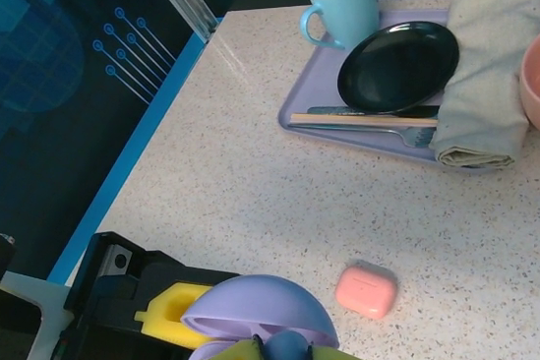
dist the blue mug at (346, 7) to the black plate at (405, 62)	10.2 centimeters
required jaw opening for the small pink case	4.1 centimeters
approx. length of the small pink case	5.8 centimeters
camera depth of the black plate at (405, 62)	48.7 centimeters
the black plate at (405, 62) width (real)	14.8 centimeters
the napkin depth	43.2 centimeters
